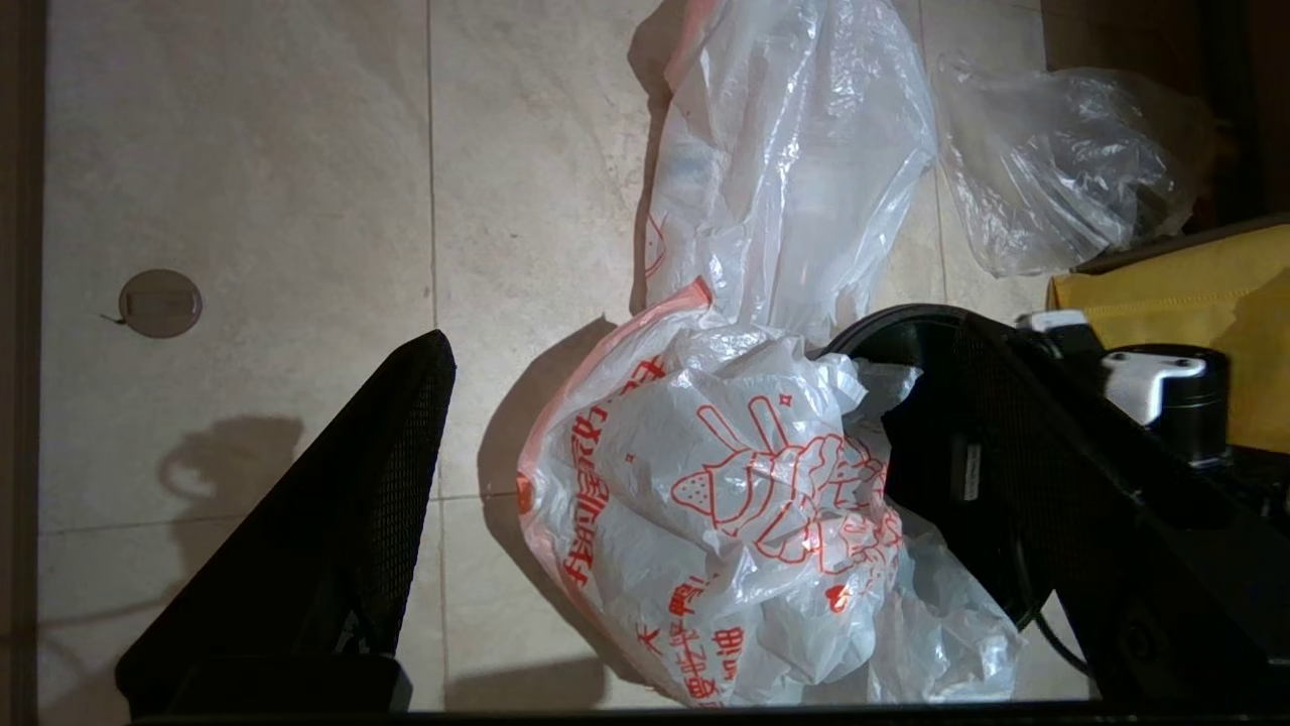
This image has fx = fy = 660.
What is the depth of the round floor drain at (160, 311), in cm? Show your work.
Actual span ≈ 5.8 cm
Endpoints: (160, 269), (160, 338)
Apparent span = 338 - 269 = 69 px
Depth = focal length * actual span / apparent span = 660 * 5.8 / 69 = 55.5 cm
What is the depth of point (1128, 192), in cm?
76.5
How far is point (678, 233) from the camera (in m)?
0.62
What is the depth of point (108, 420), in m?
0.53
